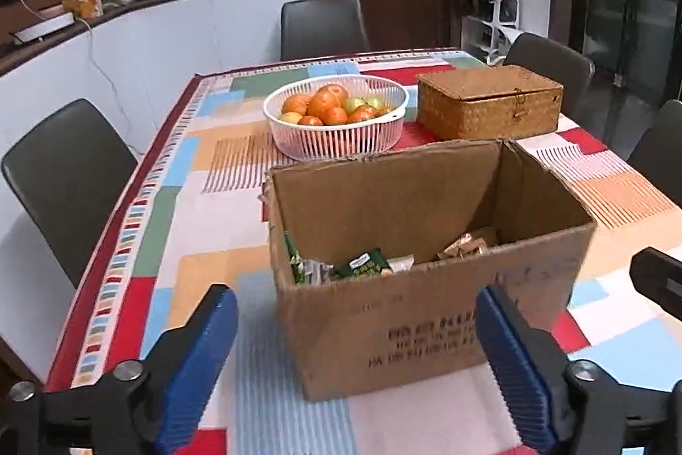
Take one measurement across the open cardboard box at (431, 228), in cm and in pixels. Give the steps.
True size ~ 20.2 cm
Opposite edges: (418, 148), (455, 371)
Size in the image = sqrt((455 - 418)**2 + (371 - 148)**2) = 226 px
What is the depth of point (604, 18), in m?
1.543
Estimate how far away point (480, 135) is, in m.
0.665
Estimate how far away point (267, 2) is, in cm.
183.1
